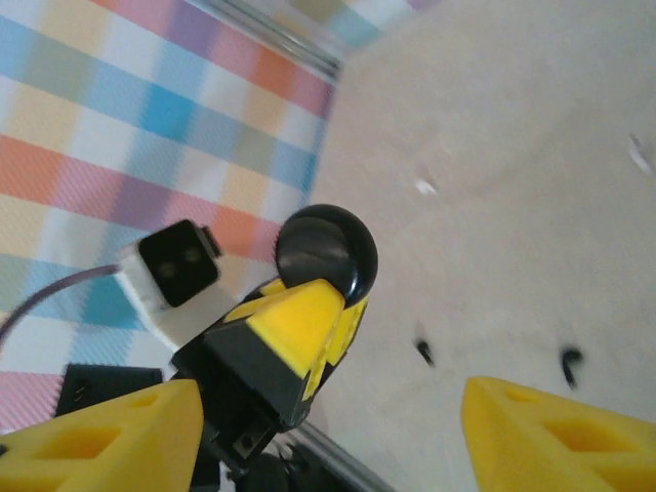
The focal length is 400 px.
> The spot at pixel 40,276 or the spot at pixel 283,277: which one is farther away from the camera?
spot at pixel 40,276
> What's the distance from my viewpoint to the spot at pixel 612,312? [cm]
33.1
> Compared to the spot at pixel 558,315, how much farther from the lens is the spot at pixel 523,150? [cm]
7.4
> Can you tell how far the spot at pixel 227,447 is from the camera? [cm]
18.8
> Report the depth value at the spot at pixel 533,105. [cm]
44.3
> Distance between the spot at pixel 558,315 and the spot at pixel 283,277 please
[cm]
30.0
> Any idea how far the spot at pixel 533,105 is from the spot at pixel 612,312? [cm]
24.0
